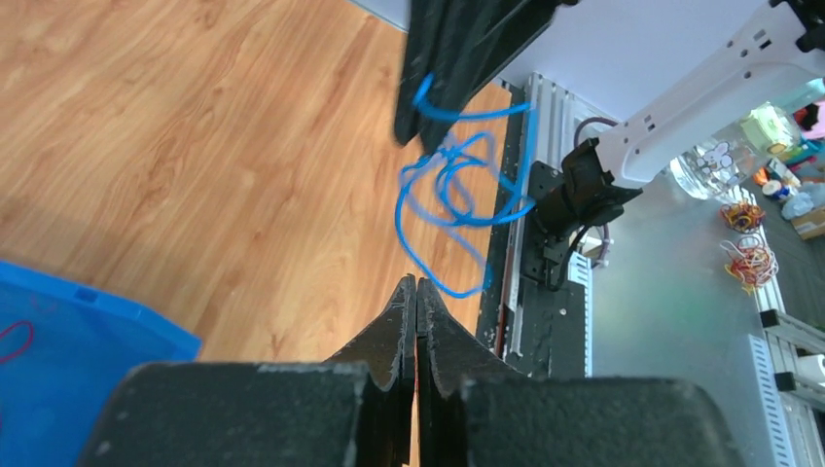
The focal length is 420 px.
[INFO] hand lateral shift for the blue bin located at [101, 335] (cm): left by 23.5
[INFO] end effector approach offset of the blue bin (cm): 5.6
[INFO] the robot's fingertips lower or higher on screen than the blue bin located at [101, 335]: higher
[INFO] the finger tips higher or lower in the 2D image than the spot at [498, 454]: higher
